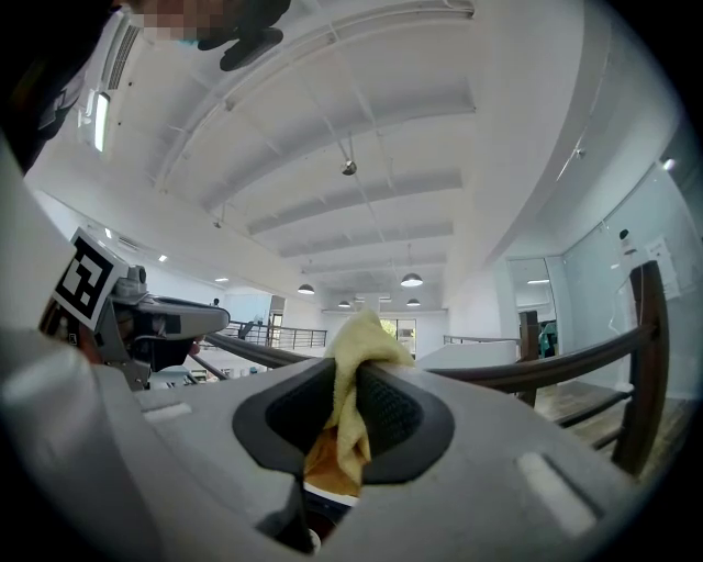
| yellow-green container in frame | No |
| pixel (224, 150) depth (from camera) | 2.01 m |
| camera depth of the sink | No sink in this image |
| front-most of the cloth, pixel (375, 245) | The cloth |
